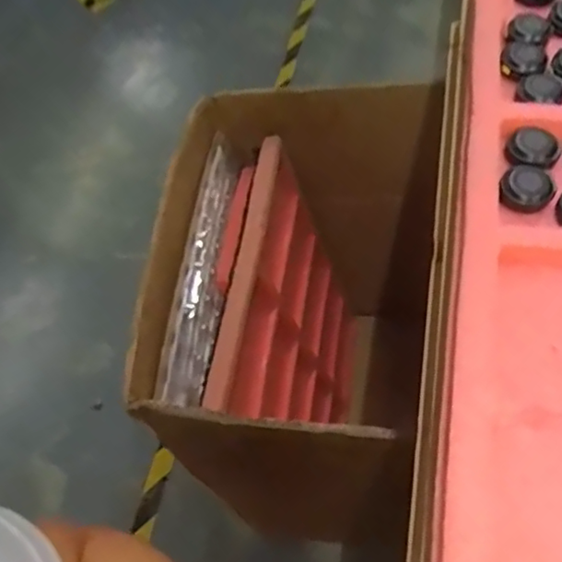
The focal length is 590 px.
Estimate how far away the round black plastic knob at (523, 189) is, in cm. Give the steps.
Edge pixels: (498, 189), (555, 189)
True span: about 3.3 cm
Span in the image = 555 - 498 = 57 px
Distance = focal length * true span / span in the image = 590 * 3.3 / 57 = 34.2 cm
